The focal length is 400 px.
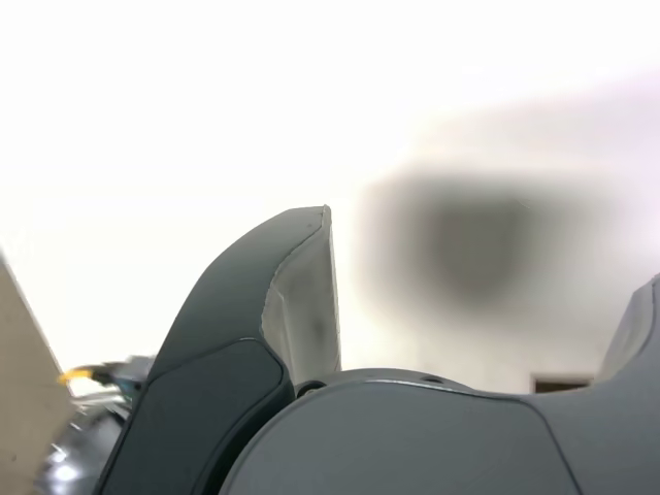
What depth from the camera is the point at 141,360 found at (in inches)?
15.24

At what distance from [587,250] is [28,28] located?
16.05 inches

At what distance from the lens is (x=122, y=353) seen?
399 millimetres

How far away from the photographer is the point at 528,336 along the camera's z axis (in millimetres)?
287

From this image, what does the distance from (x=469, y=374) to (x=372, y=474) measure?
291 millimetres

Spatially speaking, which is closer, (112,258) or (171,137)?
(171,137)

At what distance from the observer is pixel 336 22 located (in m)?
0.234

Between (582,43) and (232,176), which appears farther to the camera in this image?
(232,176)

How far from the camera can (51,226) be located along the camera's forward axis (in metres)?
0.353

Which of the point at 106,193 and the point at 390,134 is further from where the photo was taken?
the point at 106,193

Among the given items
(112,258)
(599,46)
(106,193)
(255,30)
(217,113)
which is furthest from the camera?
(112,258)

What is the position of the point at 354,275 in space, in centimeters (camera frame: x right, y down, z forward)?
(2.0, 2.1, 30.2)

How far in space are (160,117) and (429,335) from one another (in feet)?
0.837

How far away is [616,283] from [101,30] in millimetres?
379

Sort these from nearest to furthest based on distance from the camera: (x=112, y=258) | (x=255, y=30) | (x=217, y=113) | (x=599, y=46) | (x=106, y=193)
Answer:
(x=599, y=46)
(x=255, y=30)
(x=217, y=113)
(x=106, y=193)
(x=112, y=258)

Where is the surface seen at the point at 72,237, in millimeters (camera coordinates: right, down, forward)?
(-224, -9, 352)

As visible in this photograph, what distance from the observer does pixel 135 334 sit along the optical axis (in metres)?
0.384

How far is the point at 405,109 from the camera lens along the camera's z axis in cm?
24.5

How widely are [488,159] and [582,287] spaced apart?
10.8cm

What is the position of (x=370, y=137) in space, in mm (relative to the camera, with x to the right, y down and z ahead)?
(28, -70, 257)

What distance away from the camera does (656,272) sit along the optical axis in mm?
249

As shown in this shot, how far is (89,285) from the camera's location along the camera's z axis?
37.2 centimetres

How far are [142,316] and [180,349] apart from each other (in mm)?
333
